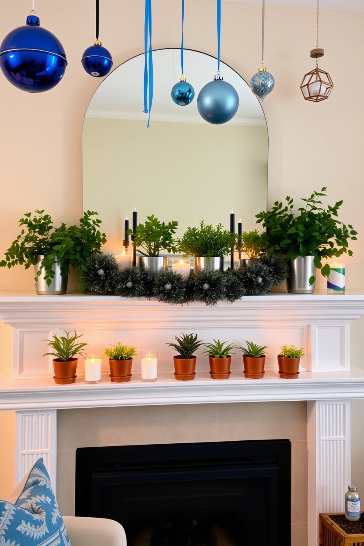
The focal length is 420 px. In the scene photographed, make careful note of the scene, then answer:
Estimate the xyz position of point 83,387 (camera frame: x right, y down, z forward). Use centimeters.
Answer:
(-37, 43, 158)

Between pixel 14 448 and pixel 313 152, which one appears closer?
pixel 14 448

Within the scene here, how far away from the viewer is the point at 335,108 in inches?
77.3

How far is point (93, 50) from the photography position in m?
1.10

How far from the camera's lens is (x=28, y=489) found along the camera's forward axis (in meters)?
1.09

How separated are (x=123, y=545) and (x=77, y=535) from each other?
0.13m

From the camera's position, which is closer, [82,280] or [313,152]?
[82,280]

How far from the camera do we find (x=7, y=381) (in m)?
1.62

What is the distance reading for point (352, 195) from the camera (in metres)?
1.98

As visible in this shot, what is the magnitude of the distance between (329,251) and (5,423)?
5.08 feet

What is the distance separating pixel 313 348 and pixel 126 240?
0.93 meters

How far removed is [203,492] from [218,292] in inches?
35.4

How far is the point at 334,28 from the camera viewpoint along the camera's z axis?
196cm

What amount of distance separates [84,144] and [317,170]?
1058 mm

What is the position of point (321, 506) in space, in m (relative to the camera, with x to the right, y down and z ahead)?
(0.59, 0.98, 1.77)

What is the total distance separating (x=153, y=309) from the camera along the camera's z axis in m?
1.70

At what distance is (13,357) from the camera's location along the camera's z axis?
1.64 meters

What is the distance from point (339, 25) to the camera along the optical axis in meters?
1.96

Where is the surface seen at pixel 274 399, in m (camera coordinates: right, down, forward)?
(0.38, 0.51, 1.71)

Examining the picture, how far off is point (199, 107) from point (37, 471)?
1121 millimetres
